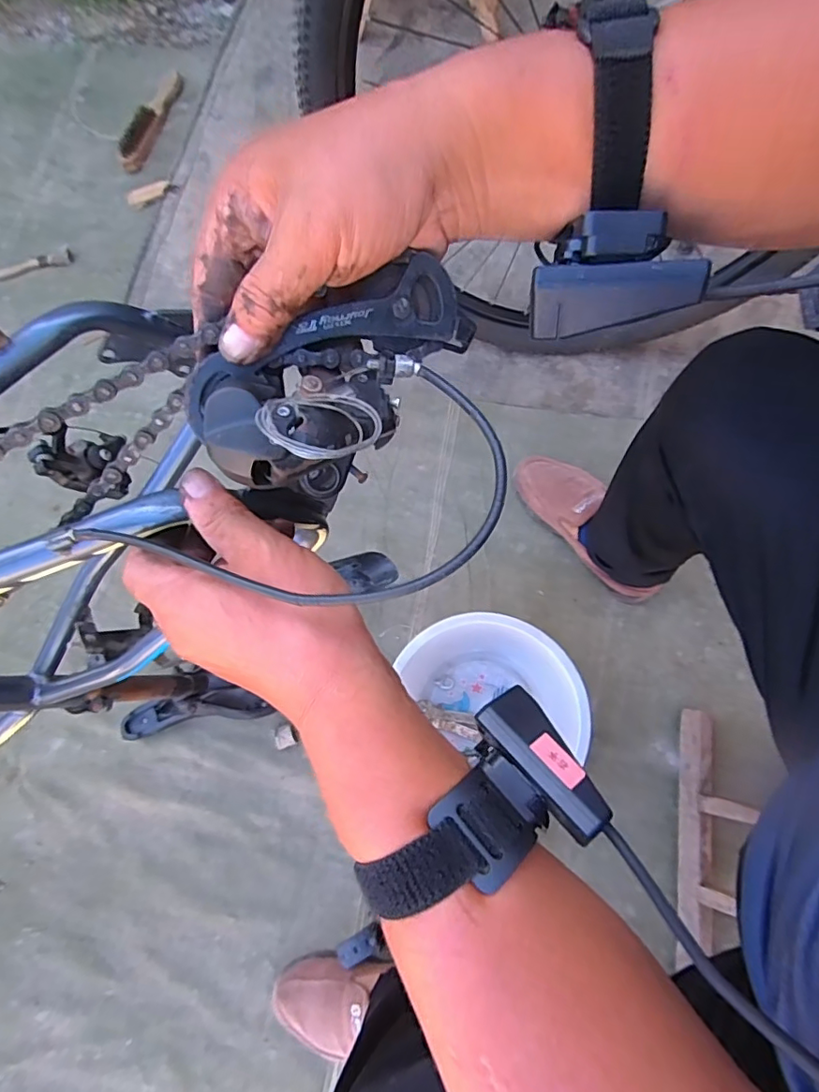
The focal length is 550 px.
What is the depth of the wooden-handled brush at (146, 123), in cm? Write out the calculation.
Opposite edges: (176, 72), (123, 169)
Real span across the view ~ 21.8 cm
Span in pixels = sqrt((176 - 123)**2 + (169 - 72)**2) = 111 px
Distance from the camera = focal length * real span / span in pixels = 550 * 21.8 / 111 = 108.0 cm
